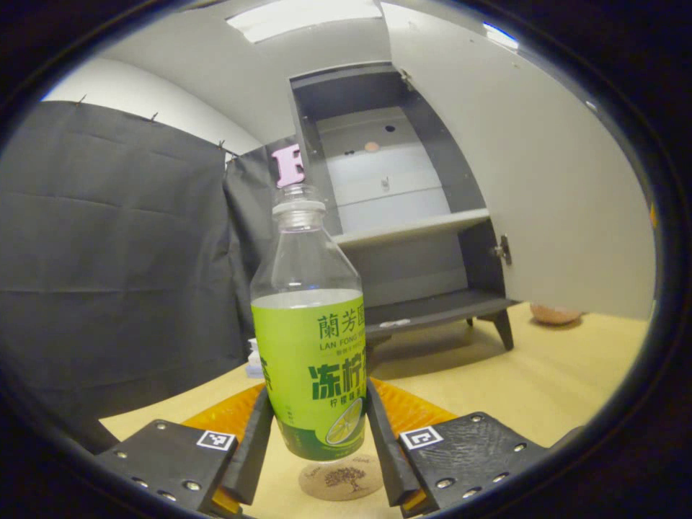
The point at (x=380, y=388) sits 12 cm from the camera.
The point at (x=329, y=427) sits 9 cm from the camera.
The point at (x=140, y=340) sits 51 cm from the camera.
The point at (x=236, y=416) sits 8 cm from the camera.
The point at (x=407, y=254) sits 65 cm from the camera.
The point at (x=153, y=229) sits 68 cm from the camera.
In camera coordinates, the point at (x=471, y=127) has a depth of 32 cm.
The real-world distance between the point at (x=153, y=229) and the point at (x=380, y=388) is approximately 99 cm.
